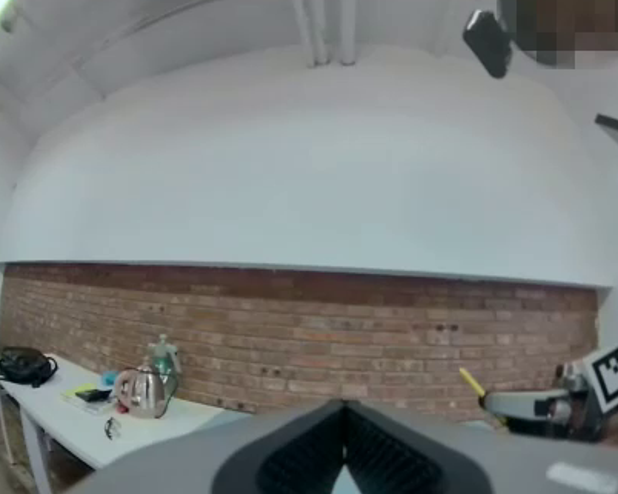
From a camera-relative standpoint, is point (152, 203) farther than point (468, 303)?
Yes

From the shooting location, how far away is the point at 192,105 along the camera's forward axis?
1.367 meters

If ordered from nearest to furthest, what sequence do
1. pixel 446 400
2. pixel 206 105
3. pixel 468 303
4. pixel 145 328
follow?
1. pixel 446 400
2. pixel 468 303
3. pixel 145 328
4. pixel 206 105

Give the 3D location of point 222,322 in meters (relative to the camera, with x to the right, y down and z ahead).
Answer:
(-0.406, 0.334, 1.013)

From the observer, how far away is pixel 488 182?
0.921m

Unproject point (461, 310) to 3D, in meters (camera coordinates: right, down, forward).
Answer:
(0.679, 0.261, 0.877)

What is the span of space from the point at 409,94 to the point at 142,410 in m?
1.937

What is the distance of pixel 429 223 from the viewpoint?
88.9 centimetres

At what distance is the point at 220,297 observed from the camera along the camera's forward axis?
1.052 meters

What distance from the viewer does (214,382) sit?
0.924 meters

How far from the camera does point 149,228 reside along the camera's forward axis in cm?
109.4

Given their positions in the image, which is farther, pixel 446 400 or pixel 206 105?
pixel 206 105

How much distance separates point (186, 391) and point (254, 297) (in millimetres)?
573

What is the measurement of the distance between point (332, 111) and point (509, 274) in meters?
1.141

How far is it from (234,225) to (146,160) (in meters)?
0.821

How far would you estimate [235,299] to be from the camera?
1039 millimetres

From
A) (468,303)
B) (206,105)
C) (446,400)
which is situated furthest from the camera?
(206,105)

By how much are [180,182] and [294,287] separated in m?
0.796

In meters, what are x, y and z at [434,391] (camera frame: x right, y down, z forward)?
(0.528, 0.601, 0.775)

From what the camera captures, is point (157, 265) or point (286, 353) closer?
point (286, 353)

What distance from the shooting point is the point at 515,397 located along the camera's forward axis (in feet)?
0.539

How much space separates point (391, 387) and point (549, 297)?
3.183 feet

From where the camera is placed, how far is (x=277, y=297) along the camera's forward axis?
101.3 centimetres
